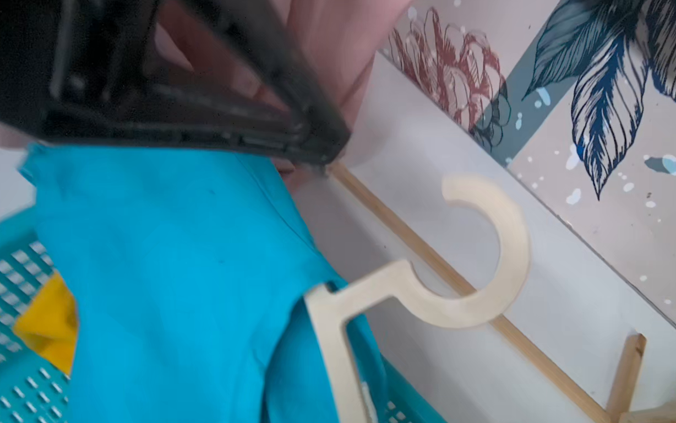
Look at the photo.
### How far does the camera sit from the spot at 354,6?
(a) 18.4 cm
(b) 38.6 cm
(b) 38.6 cm

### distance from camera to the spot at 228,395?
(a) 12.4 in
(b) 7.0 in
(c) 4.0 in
(b) 7.0 in

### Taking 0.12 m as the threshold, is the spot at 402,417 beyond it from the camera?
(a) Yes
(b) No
(a) Yes

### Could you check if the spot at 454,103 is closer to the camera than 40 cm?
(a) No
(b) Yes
(a) No

